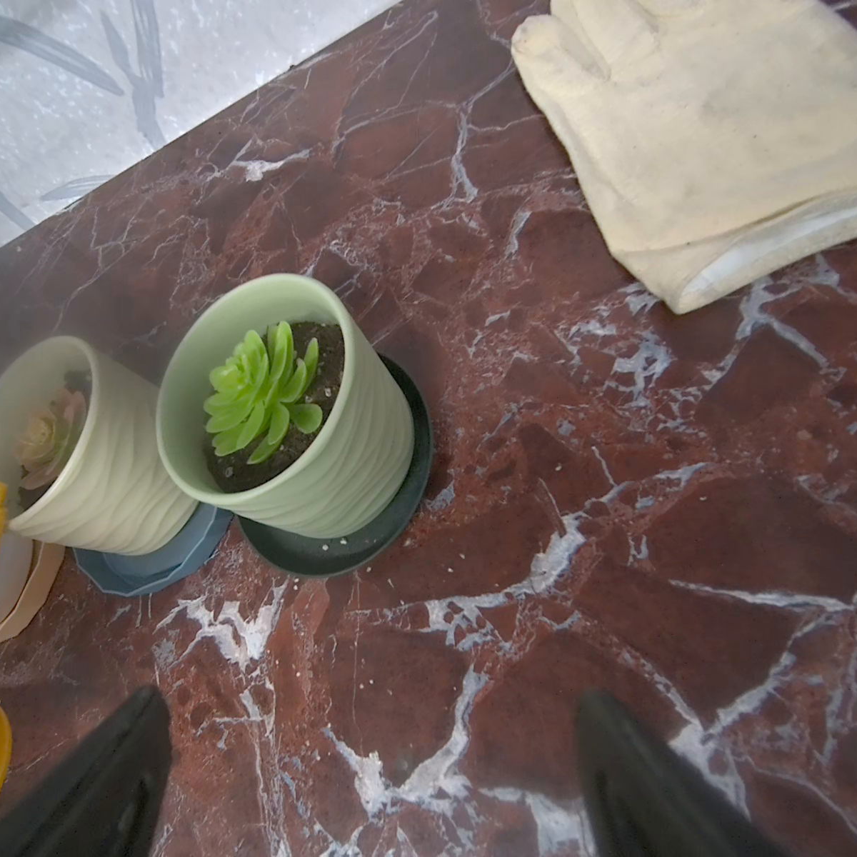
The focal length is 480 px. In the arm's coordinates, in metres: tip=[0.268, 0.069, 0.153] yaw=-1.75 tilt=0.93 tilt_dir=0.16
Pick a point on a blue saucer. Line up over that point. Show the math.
Blue saucer: at (126, 575)
Going straight down, the gripper lands at: (506, 672)
Offset right in the picture ≈ -0.238 m
Offset up in the picture ≈ 0.049 m
Picture right, in the arm's axes = (cos(yaw), sin(yaw)) = (cos(-1.75), sin(-1.75)) = (-0.178, -0.984)
Picture up, in the arm's axes = (-sin(yaw), cos(yaw)) = (0.984, -0.178)
Move = offset right × picture right + offset up × picture up = -0.238 × (-0.178, -0.984) + 0.049 × (0.984, -0.178) = (0.091, 0.225) m
New position = tip + move = (0.268, 0.069) + (0.091, 0.225) = (0.359, 0.294) m
Length of the move = √(0.091² + 0.225²) = 0.243 m
Lined up before moving (within 0.02 m)? 0.243 ≥ 0.02, so no
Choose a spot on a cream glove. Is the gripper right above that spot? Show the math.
Cream glove: at (750, 135)
Going straight down, the gripper lands at: (506, 672)
Offset right in the picture ≈ 0.149 m
Offset up in the picture ≈ 0.238 m
Picture right, in the arm's axes = (cos(yaw), sin(yaw)) = (cos(-1.75), sin(-1.75)) = (-0.178, -0.984)
Picture up, in the arm's axes = (-sin(yaw), cos(yaw)) = (0.984, -0.178)
Move = offset right × picture right + offset up × picture up = 0.149 × (-0.178, -0.984) + 0.238 × (0.984, -0.178) = (0.208, -0.189) m
New position = tip + move = (0.268, 0.069) + (0.208, -0.189) = (0.476, -0.120) m
Length of the move = √(0.208² + (-0.189)²) = 0.281 m
Lined up (within 0.02 m)? 0.281 ≥ 0.02, so no
